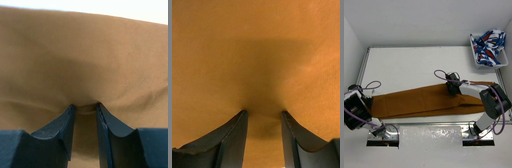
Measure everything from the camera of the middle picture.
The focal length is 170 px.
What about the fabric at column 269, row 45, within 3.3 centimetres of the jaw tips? No
